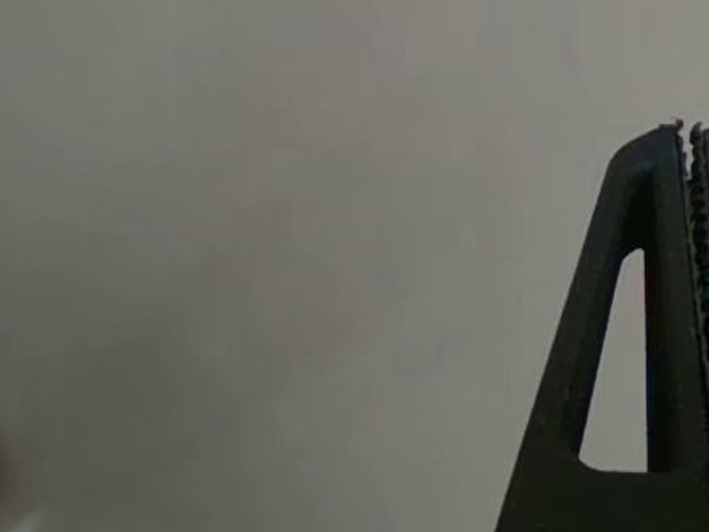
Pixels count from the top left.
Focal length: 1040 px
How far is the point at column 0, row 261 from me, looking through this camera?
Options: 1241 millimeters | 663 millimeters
663 millimeters
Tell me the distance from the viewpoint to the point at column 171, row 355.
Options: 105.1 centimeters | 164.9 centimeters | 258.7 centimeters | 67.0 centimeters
67.0 centimeters
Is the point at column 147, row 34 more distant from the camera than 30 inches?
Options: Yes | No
No
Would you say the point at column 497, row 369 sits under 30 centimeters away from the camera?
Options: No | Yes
No
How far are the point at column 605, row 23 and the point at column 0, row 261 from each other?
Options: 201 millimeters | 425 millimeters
425 millimeters
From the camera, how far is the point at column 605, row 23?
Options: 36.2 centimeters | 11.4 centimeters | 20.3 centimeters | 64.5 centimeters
36.2 centimeters
